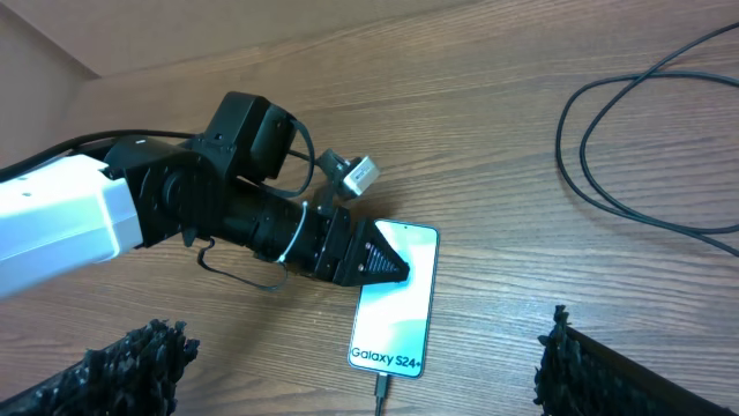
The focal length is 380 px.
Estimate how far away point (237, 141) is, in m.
0.296
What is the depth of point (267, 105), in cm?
31.6
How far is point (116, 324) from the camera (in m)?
0.536
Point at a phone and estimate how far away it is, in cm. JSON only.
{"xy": [394, 306], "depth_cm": 40.0}
